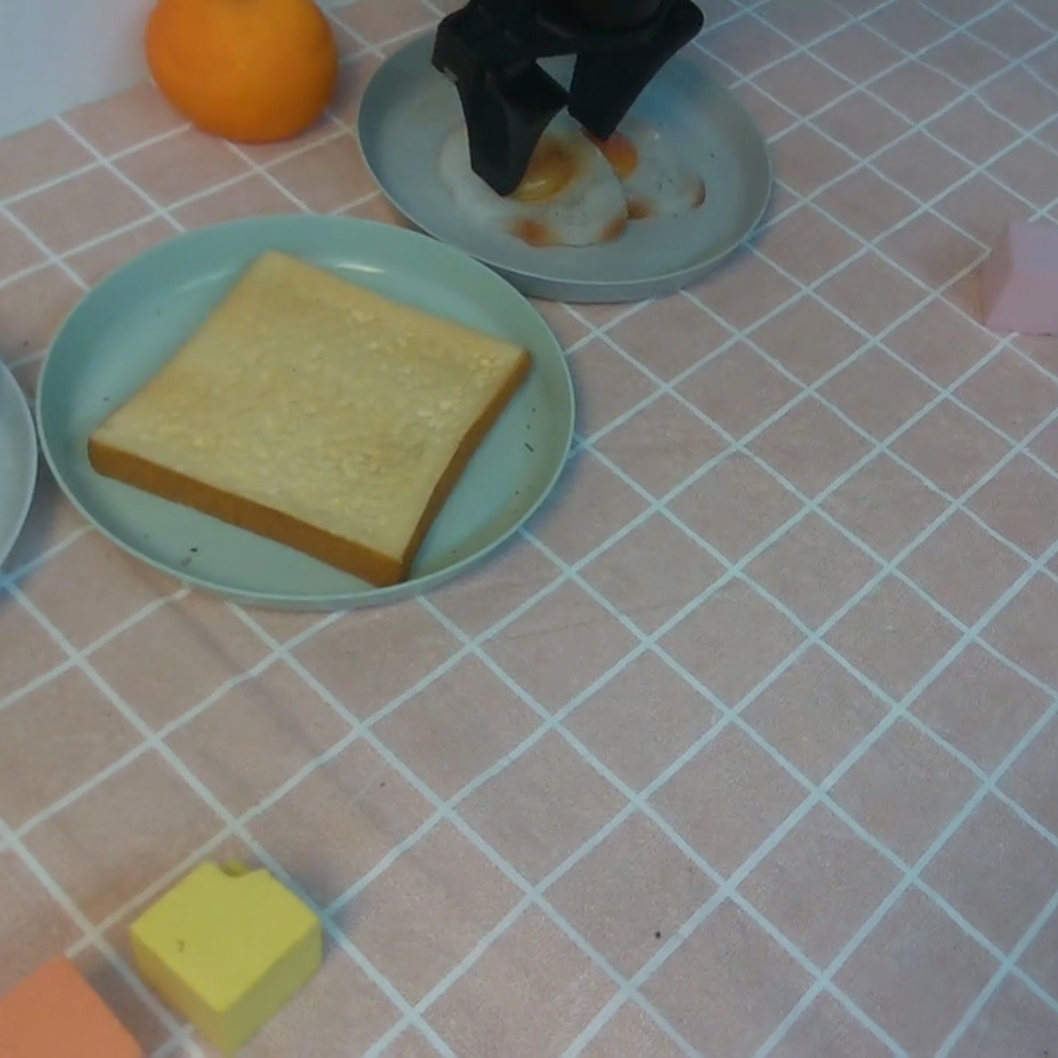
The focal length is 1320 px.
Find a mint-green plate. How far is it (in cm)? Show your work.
Position in the image: (147, 306)
Opposite edges: (36, 412), (573, 412)
Apparent size = 573 − 36 = 537 px
Actual size ≈ 19.0 cm
Depth = focal length × actual size ÷ apparent size = 1320 × 19.0 ÷ 537 = 46.7 cm
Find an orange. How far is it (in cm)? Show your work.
Position in the image: (238, 53)
Opposite edges: (150, 71), (335, 71)
Apparent size = 335 − 150 = 185 px
Actual size ≈ 7.6 cm
Depth = focal length × actual size ÷ apparent size = 1320 × 7.6 ÷ 185 = 54.2 cm
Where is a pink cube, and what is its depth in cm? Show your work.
Position in the image: (1035, 262)
Opposite edges: (1025, 333), (1038, 224)
Apparent size = √((1038 − 1025)² + (333 − 224)²) = 110 px
Actual size ≈ 4.8 cm
Depth = focal length × actual size ÷ apparent size = 1320 × 4.8 ÷ 110 = 57.6 cm
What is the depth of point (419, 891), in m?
0.406
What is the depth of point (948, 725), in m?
0.475
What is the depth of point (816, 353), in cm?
57.7
